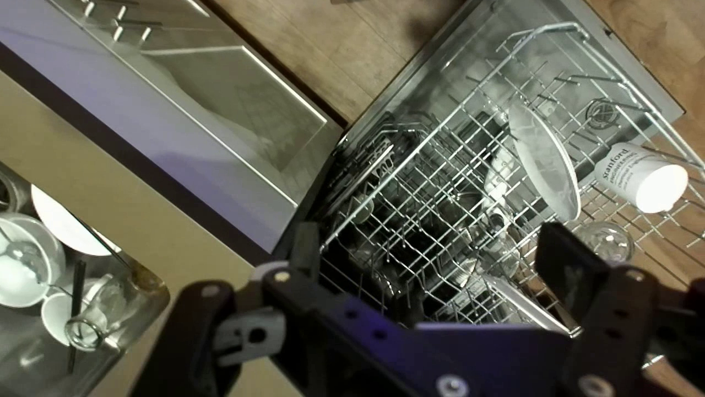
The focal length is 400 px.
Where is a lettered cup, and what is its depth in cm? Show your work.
Pixel: (623, 165)
Opposite edges: (625, 199), (656, 154)
Span in the image = sqrt((656 - 625)**2 + (199 - 154)**2) = 55 px
True span ~ 7.8 cm
Distance from the camera = focal length * true span / span in the image = 400 * 7.8 / 55 = 56.7 cm
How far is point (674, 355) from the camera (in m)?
0.11
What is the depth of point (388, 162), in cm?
96.9
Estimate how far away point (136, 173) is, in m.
0.47
